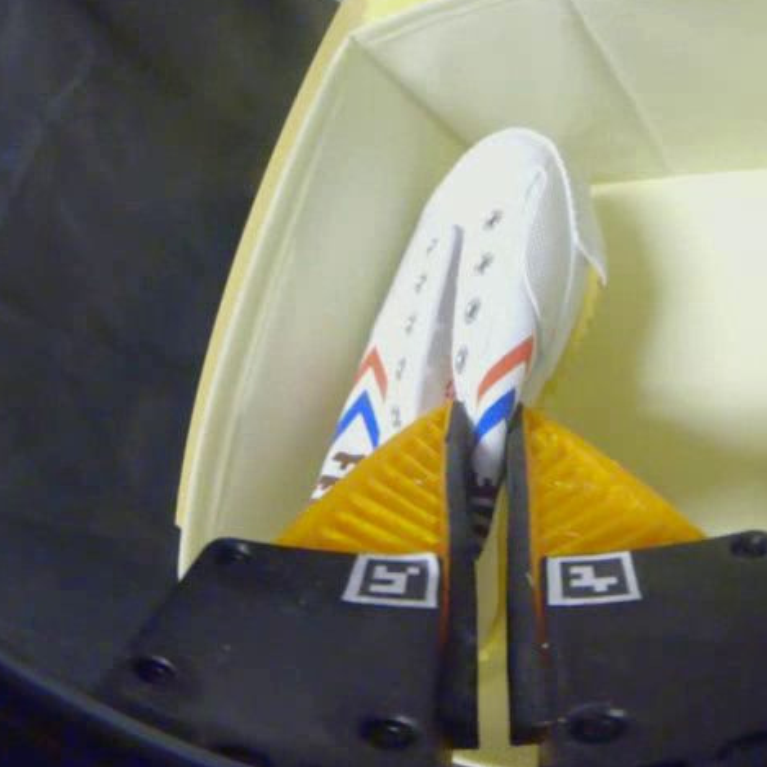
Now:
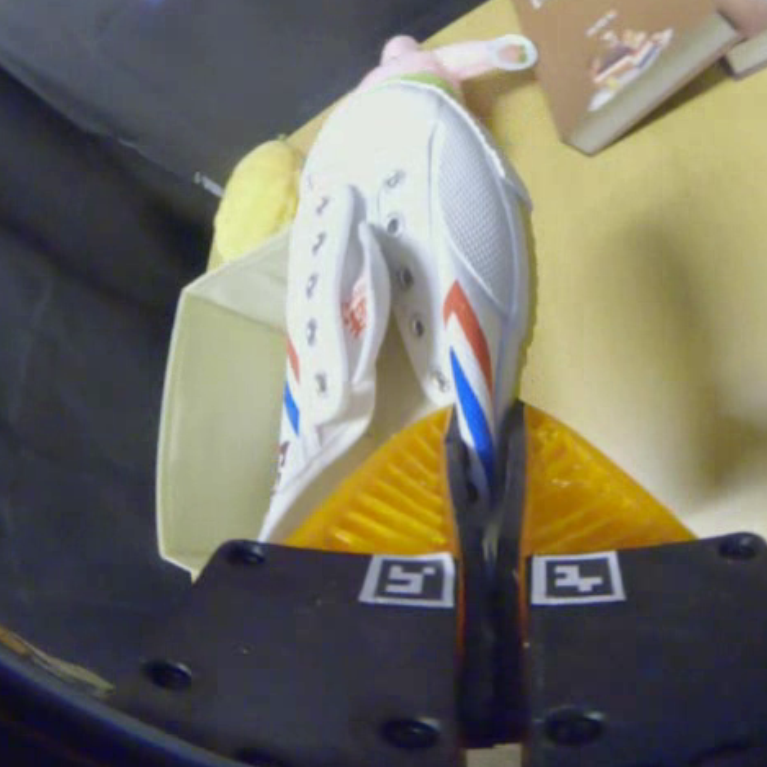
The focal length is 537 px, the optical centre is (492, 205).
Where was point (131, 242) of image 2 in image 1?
[210, 19]
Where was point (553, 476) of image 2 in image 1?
on the gripper
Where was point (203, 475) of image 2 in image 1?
[296, 428]
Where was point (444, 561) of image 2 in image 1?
on the gripper
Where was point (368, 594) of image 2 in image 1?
on the gripper
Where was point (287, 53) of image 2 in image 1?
out of view
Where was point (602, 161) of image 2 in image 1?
out of view
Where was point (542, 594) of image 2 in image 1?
on the gripper
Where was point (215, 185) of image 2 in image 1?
out of view
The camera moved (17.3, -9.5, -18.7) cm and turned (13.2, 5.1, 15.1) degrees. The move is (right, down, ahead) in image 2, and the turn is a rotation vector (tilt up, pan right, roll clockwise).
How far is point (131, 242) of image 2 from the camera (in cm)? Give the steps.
Match in image 1: (210, 19)
Lens distortion: too large to triangulate
Depth by eye ≈ 83.0 cm
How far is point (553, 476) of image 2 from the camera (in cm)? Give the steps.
Match in image 1: it moves with the camera, so can't triangulate
Depth by eye ≈ 10.2 cm
